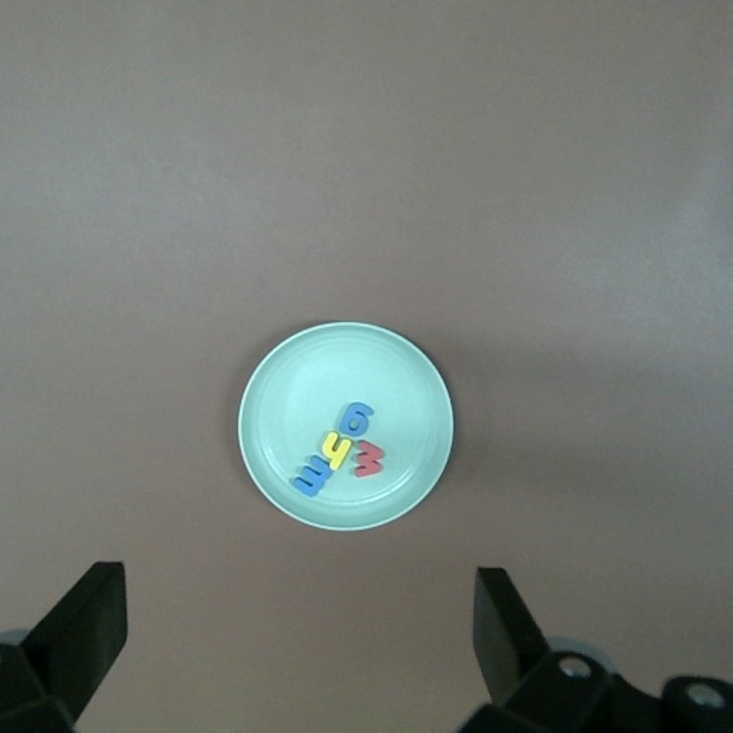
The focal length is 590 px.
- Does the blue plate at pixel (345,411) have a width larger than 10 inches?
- No.
